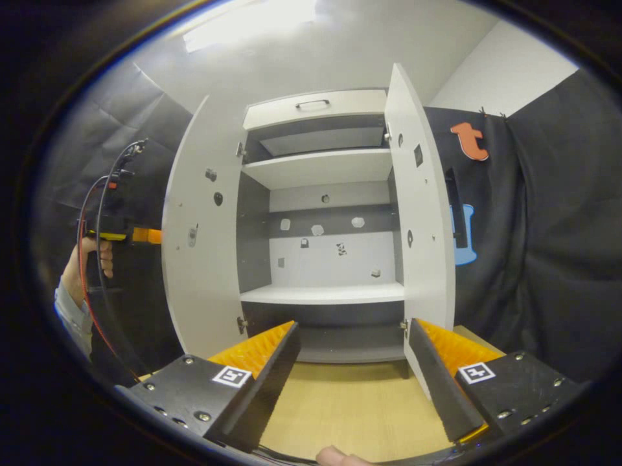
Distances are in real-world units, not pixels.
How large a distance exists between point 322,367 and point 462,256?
77.6 centimetres

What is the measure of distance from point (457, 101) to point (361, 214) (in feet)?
5.850

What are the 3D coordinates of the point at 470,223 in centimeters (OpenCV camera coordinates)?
(69.6, -5.4, 72.4)

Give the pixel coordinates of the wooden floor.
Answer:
(352, 402)

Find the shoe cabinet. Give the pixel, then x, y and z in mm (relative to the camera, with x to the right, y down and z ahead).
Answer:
(320, 258), at (36, 115, 822)

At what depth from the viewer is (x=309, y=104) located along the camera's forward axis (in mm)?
585

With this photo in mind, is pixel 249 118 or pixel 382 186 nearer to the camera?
pixel 249 118

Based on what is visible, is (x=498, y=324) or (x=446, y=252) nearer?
(x=446, y=252)

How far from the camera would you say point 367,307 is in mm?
771

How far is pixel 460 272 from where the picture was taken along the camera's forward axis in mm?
739

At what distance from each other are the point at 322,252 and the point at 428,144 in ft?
2.095

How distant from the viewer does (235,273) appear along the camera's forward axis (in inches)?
22.14

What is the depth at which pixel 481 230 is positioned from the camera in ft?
2.316

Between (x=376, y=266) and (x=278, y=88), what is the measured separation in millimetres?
2128

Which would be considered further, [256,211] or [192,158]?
[256,211]

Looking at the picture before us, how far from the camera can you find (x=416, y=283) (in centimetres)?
36.2

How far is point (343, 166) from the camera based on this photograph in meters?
0.619

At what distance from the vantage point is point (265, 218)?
818 millimetres

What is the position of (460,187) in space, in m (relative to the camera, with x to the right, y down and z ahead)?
(0.664, -0.246, 0.740)
